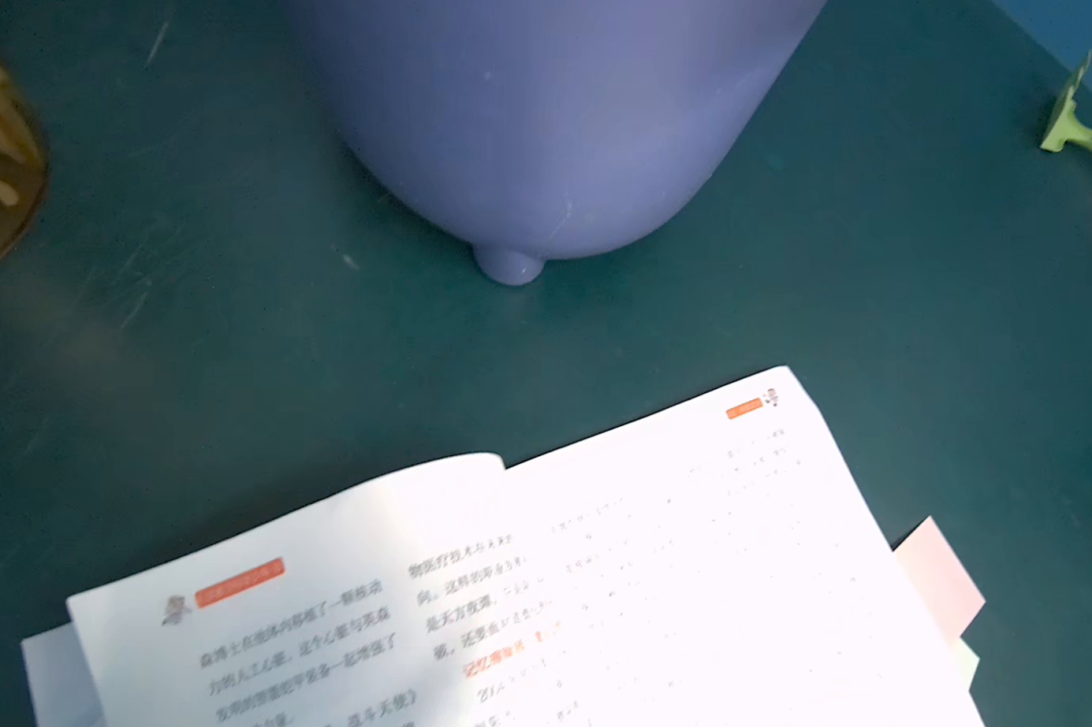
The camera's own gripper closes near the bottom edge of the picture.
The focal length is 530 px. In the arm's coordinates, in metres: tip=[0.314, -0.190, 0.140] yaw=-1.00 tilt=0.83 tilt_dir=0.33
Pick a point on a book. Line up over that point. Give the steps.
Book: pixel (583, 617)
Going straight down, the gripper lands at: (531, 671)
Gap right in the picture: about 0.022 m
Gap up in the picture: about 0.016 m
Picture right, in the arm's axes = (cos(yaw), sin(yaw)) = (cos(-1.00), sin(-1.00)) = (0.540, -0.841)
Picture up, in the arm's axes = (-sin(yaw), cos(yaw)) = (0.841, 0.540)
Move = gap right * picture right + gap up * picture up = 0.022 * (0.540, -0.841) + 0.016 * (0.841, 0.540) = (0.025, -0.010) m
Target = tip + move = (0.314, -0.190) + (0.025, -0.010) = (0.339, -0.200) m
Distance to move = sqrt(0.025^2 + (-0.010)^2) = 0.027 m
Lined up already (within 0.02 m)? 0.027 >= 0.02, so no
